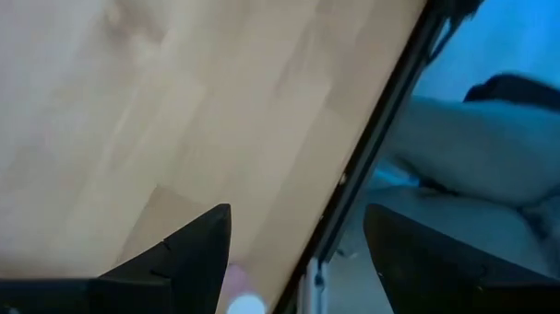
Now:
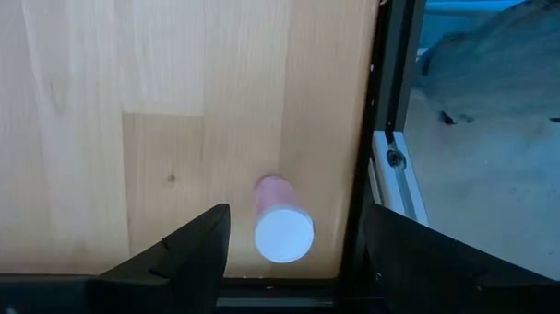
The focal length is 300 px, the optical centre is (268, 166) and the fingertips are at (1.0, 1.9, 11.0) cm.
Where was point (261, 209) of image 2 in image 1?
[231, 293]
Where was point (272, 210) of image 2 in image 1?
[238, 297]
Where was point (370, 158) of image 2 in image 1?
[303, 275]
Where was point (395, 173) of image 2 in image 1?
[316, 292]
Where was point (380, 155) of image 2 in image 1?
[311, 276]
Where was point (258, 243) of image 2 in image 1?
out of view
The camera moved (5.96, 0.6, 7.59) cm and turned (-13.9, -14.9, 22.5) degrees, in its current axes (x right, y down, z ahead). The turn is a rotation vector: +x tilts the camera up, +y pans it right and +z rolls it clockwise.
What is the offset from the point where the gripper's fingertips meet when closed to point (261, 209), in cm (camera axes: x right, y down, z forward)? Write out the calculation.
Match in image 1: (231, 293)
Lens distortion: small
With the camera's turn undone = (231, 293) rotated by (13.9, 14.9, -22.5) degrees = (343, 206)
Disparity in x = 343 - 261 = 82 px
Pixels from centre = 343 - 268 = 75 px
Depth = (focal length · move right - pixels from centre · move ahead) / disparity = (300 · 5.96 - 75 · 7.59) / 82 = (1788 - 569.25) / 82 = 1218.75 / 82 = 14.9 cm
Right of the camera = (x - centre x) · depth / focal length = (261 - 268) · 14.9 / 300 = -0.3 cm
Down from the camera = (y - centre y) · depth / focal length = (209 - 166) · 14.9 / 300 = 2.1 cm
From the fingertips = (right, down, depth) - fingertips = (-0.3, 2.1, 14.9) - (1.0, 1.9, 11.0) = (-1.3, 0.2, 3.9) cm
If I closed now, would that point be between the fingertips? no
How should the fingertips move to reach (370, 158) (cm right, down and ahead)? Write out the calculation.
Match in image 1: (303, 275)
Lens distortion: small
With the camera's turn undone = (303, 275) rotated by (13.9, 14.9, -22.5) degrees = (408, 167)
Disparity in x = 408 - 370 = 38 px
Pixels from centre = 408 - 268 = 140 px
Depth = (focal length · move right - pixels from centre · move ahead) / disparity = (300 · 5.96 - 140 · 7.59) / 38 = (1788 - 1062.6) / 38 = 725.4 / 38 = 19.1 cm
Right of the camera = (x - centre x) · depth / focal length = (370 - 268) · 19.1 / 300 = 6.5 cm
Down from the camera = (y - centre y) · depth / focal length = (158 - 166) · 19.1 / 300 = -0.5 cm
From the fingertips = (right, down, depth) - fingertips = (6.5, -0.5, 19.1) - (1.0, 1.9, 11.0) = (5.5, -2.4, 8.1) cm
If I closed now, would that point be between the fingertips? no
